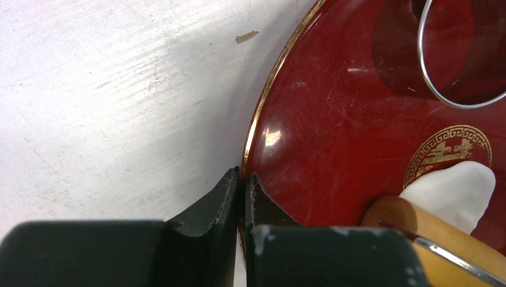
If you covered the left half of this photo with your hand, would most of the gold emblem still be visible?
yes
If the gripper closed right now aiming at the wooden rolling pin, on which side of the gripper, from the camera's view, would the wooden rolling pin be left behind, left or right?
right
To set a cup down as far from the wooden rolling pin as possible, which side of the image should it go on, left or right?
left
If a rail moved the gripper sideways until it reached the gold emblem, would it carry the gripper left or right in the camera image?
right
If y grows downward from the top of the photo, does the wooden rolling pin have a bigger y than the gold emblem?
yes
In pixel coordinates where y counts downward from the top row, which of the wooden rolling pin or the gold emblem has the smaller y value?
the gold emblem
